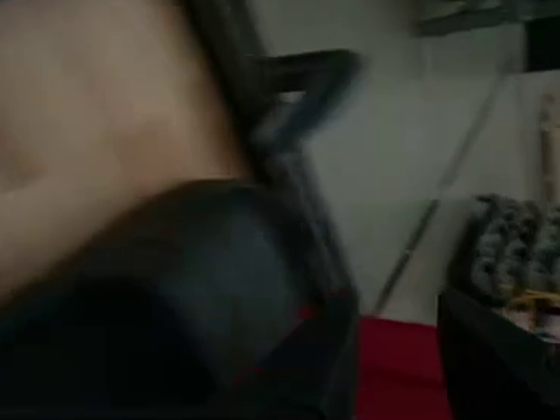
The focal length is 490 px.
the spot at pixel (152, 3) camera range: 23 centimetres.
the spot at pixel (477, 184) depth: 372 centimetres.
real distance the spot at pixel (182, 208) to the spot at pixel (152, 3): 9 centimetres.
